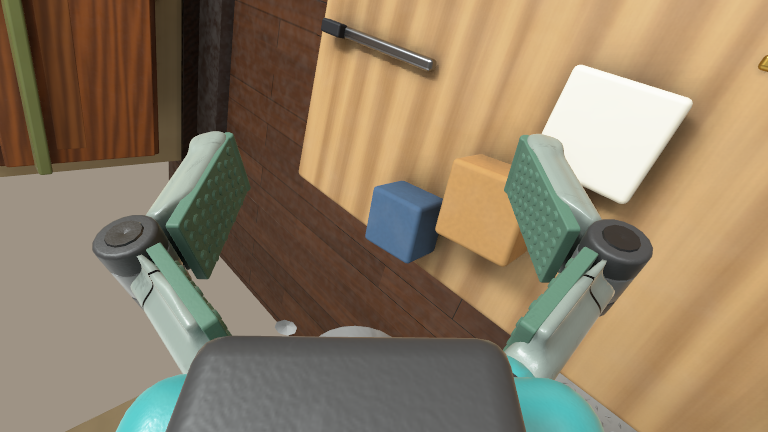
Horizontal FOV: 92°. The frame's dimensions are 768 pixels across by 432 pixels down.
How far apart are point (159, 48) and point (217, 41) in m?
0.449

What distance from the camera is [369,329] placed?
4.1 centimetres

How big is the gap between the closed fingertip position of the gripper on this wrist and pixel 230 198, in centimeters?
5.2

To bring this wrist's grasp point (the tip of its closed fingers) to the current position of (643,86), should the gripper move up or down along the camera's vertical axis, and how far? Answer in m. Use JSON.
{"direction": "up", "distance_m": 0.073}

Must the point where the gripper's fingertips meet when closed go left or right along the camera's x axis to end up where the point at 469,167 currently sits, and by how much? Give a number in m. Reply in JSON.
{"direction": "right", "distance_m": 0.080}

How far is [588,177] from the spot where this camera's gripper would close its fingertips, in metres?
0.239

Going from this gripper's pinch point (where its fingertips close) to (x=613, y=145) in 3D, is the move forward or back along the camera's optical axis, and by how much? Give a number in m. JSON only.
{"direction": "forward", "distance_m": 0.152}

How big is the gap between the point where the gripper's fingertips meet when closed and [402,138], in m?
0.324

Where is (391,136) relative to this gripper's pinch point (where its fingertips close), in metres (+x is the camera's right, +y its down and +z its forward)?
(0.012, -0.078, 0.326)

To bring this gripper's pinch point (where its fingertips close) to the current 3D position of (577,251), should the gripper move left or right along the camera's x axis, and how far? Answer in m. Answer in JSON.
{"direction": "right", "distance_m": 0.054}

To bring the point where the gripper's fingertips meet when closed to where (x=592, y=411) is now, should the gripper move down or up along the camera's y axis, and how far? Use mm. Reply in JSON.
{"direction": "down", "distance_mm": 48}

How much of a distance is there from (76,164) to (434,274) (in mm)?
2619

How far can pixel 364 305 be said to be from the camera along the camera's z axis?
180.7cm

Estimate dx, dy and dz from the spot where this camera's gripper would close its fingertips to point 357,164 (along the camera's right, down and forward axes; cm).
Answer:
(-3.4, -5.0, 37.5)

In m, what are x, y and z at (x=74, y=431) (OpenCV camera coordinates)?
(-2.717, 1.892, 3.277)

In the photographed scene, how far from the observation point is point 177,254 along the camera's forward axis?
10.9 cm

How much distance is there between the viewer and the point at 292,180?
78.26 inches

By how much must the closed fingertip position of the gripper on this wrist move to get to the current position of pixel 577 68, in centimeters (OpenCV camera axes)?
(15.5, -9.6, 15.8)

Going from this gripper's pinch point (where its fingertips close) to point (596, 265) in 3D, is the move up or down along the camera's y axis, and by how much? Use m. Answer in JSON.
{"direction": "down", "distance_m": 0.032}

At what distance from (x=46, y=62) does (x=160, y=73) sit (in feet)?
2.526
